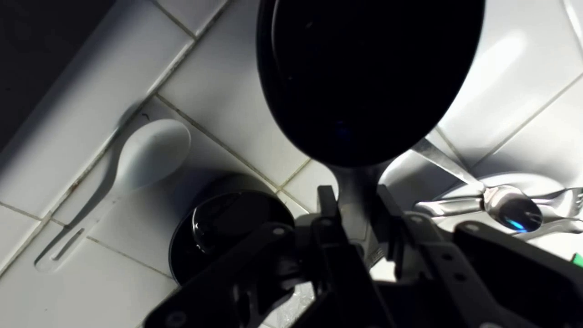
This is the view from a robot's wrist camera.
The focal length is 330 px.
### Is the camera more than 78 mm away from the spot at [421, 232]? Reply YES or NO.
YES

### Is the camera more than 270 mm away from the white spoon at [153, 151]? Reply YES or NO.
NO

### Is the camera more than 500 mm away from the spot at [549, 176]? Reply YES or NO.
NO

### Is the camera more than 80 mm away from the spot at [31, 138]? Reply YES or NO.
YES

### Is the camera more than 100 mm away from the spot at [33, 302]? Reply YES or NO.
YES

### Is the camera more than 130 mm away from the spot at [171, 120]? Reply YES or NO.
YES

